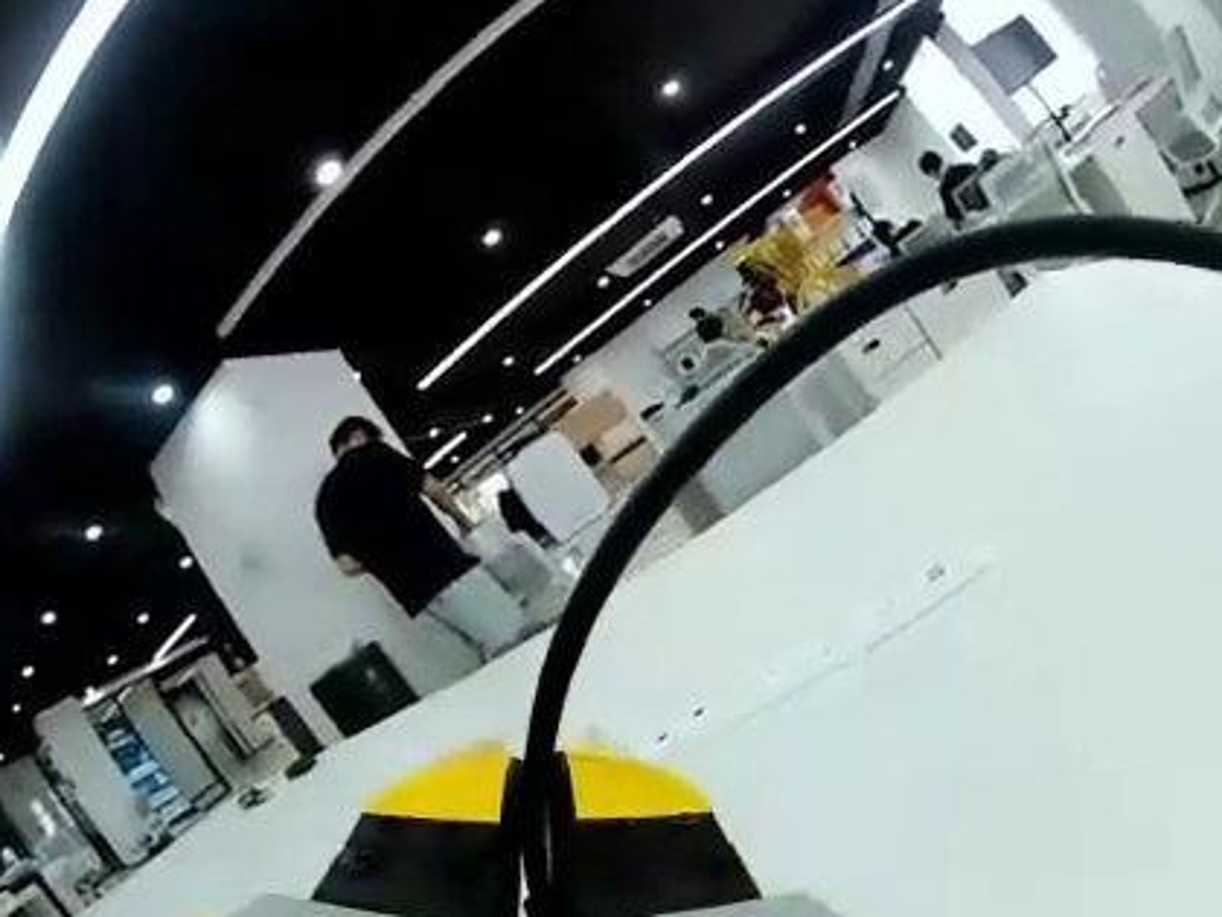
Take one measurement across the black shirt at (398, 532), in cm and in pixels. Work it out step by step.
Physical size ≈ 68.1 cm
Edge pixels: (333, 467), (450, 584)
Size in pixels = √((450 − 333)² + (584 − 467)²) = 165 px
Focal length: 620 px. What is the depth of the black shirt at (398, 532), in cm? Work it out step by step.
Distance from the camera = focal length × physical size ÷ size in pixels = 620 × 68.1 ÷ 165 = 255.9 cm
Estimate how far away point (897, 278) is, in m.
0.078
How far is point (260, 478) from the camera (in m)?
2.913
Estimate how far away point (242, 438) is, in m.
2.917
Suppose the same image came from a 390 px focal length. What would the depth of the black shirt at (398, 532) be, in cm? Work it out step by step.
Distance from the camera = focal length × physical size ÷ size in pixels = 390 × 68.1 ÷ 165 = 161.0 cm
